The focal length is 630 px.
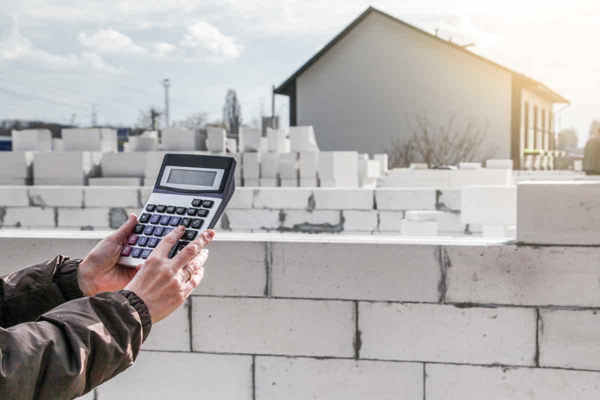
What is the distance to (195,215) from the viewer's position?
1800 millimetres

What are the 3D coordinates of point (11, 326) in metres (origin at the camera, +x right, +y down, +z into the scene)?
(-0.84, 0.37, 1.84)

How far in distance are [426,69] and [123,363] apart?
3253 centimetres

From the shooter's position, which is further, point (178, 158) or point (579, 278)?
point (579, 278)

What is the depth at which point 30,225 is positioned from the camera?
1072 cm

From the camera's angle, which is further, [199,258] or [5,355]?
[199,258]

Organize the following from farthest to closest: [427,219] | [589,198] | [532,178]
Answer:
1. [532,178]
2. [427,219]
3. [589,198]

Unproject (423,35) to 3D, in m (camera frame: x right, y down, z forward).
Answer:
(6.25, -8.36, 31.98)

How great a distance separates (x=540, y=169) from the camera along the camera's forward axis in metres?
36.8

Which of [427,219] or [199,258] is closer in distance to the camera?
[199,258]

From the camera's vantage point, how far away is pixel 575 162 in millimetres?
36375

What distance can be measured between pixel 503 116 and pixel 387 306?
31.0 metres

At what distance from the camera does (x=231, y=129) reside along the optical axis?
66750 millimetres

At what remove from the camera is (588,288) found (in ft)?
9.75

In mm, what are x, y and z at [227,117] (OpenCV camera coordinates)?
(-8336, -9481, 72250)

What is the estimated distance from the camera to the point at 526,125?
110 feet

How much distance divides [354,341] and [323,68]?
104ft

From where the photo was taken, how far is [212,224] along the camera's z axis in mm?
1756

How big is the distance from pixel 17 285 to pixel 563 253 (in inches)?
92.9

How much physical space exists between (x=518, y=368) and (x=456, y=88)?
101 ft

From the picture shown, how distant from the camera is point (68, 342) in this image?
1.41 metres

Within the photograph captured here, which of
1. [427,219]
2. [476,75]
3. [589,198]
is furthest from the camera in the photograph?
[476,75]

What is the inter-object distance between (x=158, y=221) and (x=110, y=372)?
1.69ft
